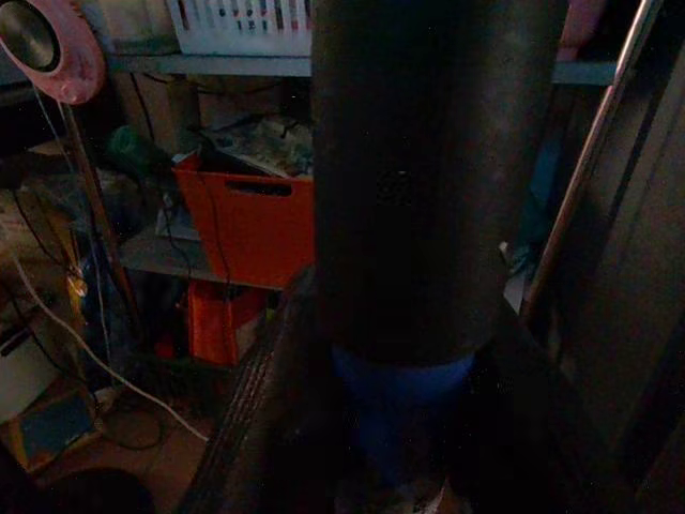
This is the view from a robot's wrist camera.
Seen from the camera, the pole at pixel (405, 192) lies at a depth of 5.4 cm.
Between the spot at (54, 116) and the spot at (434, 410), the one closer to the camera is the spot at (434, 410).
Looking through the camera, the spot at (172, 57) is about 57.0 cm away.
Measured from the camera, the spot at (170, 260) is 81.0 cm away.
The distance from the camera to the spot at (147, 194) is 88.7 cm.
